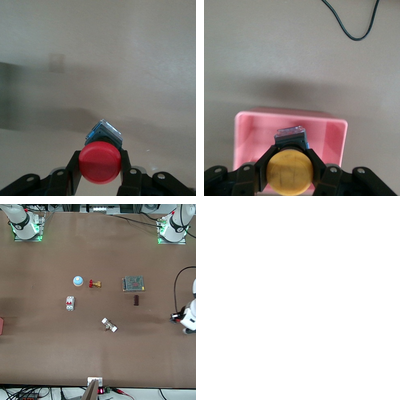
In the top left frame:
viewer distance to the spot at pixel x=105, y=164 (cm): 14
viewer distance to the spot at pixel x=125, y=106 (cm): 26
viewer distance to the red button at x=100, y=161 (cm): 14
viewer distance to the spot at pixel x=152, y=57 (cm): 24
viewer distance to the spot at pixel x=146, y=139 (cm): 27
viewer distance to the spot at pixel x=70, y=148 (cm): 28
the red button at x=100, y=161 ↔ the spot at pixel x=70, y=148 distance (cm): 16
